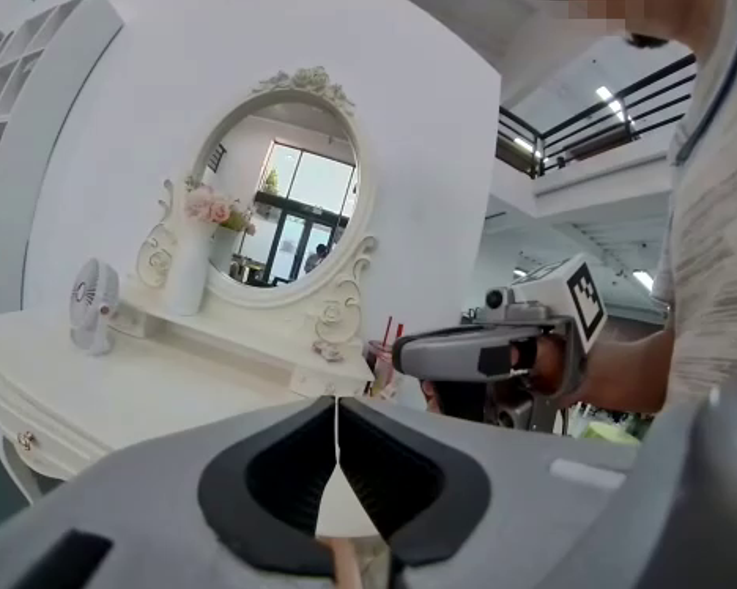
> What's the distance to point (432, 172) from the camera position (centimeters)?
68.2 cm.
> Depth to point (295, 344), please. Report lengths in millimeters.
581 mm.
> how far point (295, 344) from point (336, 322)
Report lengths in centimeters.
12.1 cm.
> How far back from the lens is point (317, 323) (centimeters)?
61.0 cm.
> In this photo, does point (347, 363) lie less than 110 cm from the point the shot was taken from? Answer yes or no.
Yes.
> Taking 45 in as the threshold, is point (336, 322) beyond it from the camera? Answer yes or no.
No.
